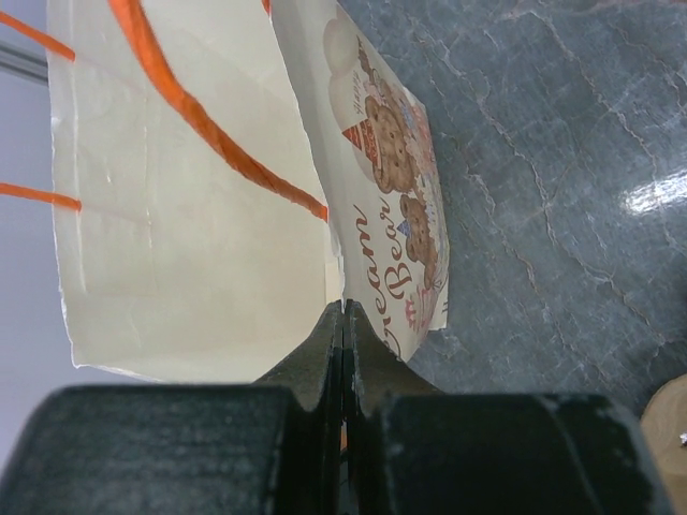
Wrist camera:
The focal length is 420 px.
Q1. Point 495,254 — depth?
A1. roughly 34.7 cm

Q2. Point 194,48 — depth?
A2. roughly 23.9 cm

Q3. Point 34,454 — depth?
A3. roughly 3.1 cm

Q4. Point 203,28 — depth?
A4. roughly 24.1 cm

